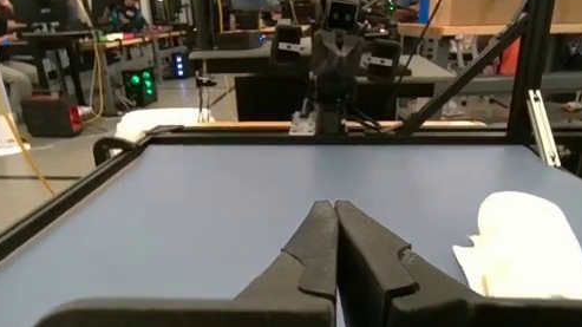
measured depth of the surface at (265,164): 0.710 metres
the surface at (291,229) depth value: 0.491 metres
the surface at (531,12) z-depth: 0.676 metres
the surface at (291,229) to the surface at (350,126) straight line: 0.375 metres
